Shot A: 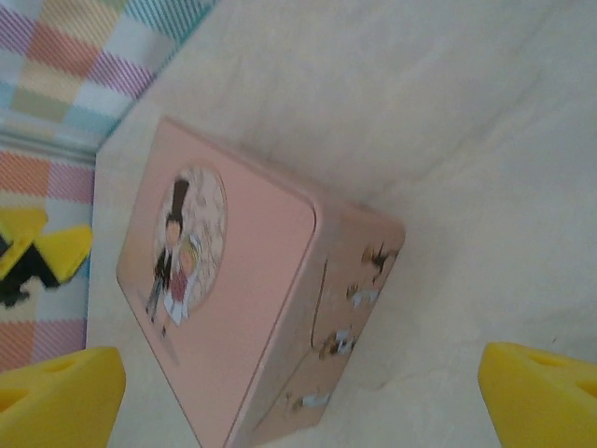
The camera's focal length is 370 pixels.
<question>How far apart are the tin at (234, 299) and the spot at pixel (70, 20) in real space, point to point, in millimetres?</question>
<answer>approximately 542 mm</answer>
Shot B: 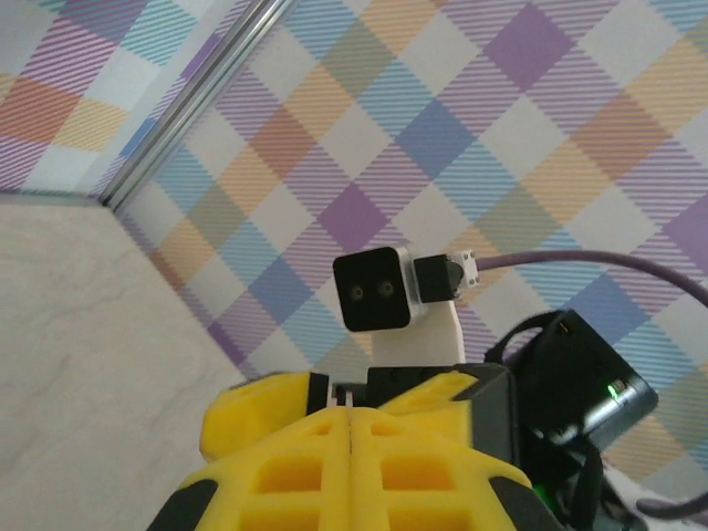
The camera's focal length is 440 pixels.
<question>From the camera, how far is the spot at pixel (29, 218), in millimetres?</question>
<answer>approximately 596 mm</answer>
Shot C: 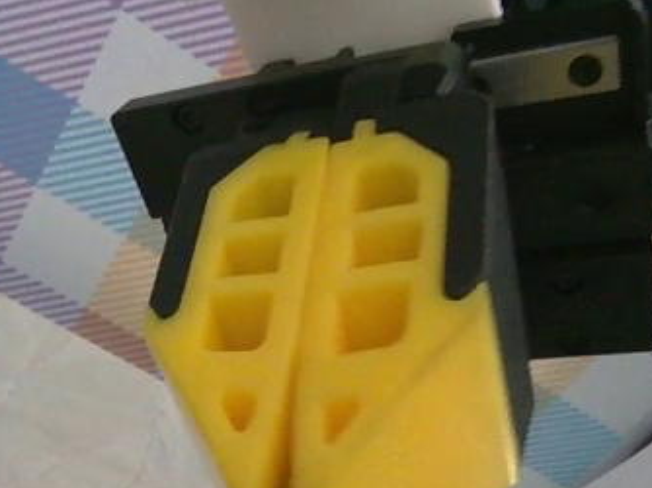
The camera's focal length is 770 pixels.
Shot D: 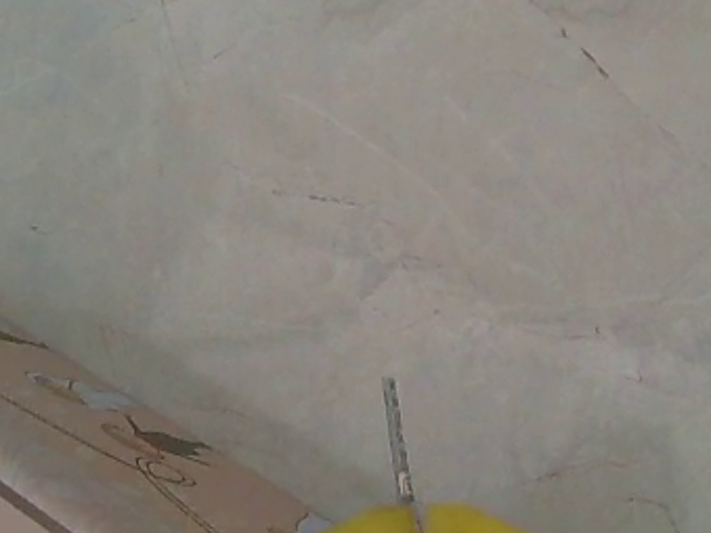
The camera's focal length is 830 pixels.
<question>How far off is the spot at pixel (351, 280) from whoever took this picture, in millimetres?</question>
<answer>approximately 192 mm</answer>
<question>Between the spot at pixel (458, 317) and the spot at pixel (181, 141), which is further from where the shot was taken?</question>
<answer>the spot at pixel (181, 141)</answer>
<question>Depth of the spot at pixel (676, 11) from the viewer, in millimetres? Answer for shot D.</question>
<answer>approximately 186 mm</answer>
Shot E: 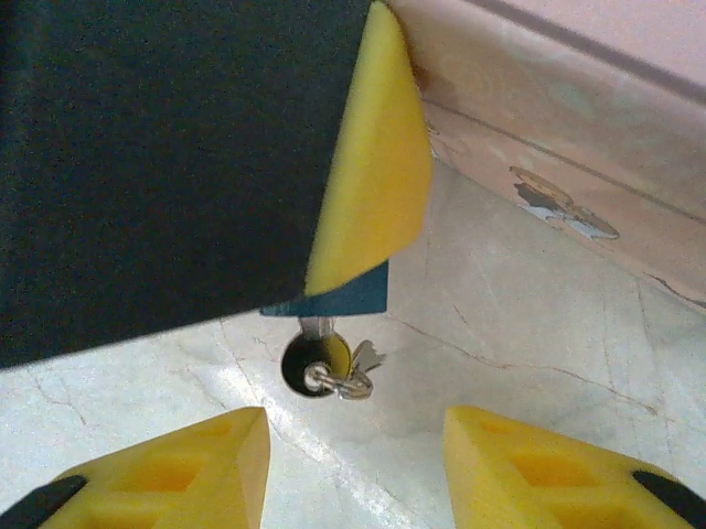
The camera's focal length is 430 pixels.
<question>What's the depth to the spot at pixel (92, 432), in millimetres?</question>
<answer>approximately 169 mm</answer>
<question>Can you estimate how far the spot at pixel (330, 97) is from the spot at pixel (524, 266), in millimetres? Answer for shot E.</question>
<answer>approximately 90 mm</answer>
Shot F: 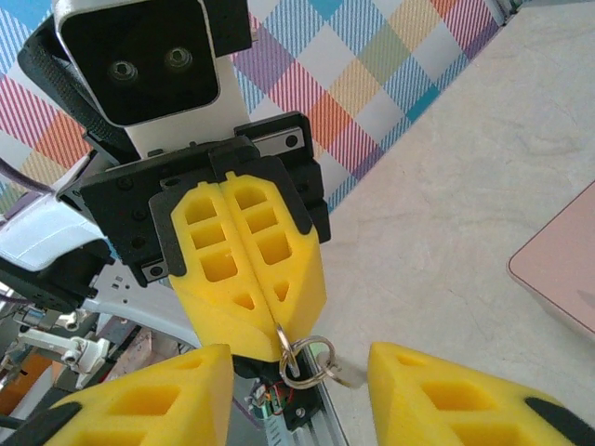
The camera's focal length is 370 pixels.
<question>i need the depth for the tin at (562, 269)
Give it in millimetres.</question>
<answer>approximately 310 mm</answer>
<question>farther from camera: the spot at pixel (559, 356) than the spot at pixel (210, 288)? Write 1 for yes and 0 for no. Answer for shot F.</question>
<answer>1</answer>
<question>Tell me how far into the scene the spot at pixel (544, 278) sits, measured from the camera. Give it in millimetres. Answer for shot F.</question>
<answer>approximately 317 mm</answer>
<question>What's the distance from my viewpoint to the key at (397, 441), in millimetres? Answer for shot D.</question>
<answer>approximately 179 mm</answer>
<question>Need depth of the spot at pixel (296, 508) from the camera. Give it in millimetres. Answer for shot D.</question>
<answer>approximately 171 mm</answer>
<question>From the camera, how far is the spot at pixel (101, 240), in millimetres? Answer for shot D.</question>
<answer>approximately 213 mm</answer>
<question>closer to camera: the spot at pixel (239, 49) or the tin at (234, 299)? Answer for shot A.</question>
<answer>the tin at (234, 299)</answer>
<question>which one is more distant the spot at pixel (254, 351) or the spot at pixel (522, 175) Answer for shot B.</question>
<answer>the spot at pixel (254, 351)</answer>
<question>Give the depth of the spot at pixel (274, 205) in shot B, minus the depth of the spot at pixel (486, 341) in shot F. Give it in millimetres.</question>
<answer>328 mm</answer>
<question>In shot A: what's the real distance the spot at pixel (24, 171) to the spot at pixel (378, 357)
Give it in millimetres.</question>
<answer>approximately 850 mm</answer>
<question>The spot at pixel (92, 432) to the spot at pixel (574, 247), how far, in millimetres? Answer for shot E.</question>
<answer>approximately 185 mm</answer>
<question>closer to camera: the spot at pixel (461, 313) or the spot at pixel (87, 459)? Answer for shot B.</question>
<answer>the spot at pixel (87, 459)</answer>
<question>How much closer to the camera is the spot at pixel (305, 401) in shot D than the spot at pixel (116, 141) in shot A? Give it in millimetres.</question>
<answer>536 mm</answer>
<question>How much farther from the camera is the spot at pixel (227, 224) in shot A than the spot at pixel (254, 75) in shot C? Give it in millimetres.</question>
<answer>90 mm</answer>
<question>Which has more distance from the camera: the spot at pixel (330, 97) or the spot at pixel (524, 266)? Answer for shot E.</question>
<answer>the spot at pixel (524, 266)</answer>
